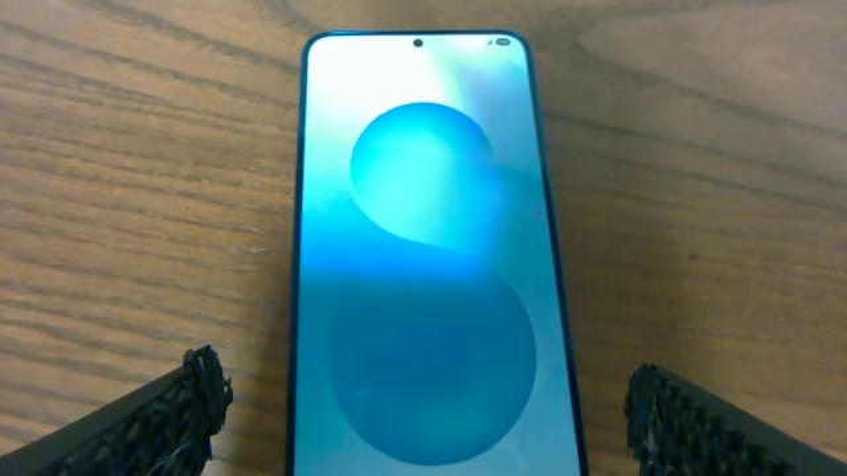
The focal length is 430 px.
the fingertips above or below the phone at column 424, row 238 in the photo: Below.
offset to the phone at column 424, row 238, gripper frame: 0.000m to the right, 0.021m up, 0.034m forward.
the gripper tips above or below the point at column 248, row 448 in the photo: Above.
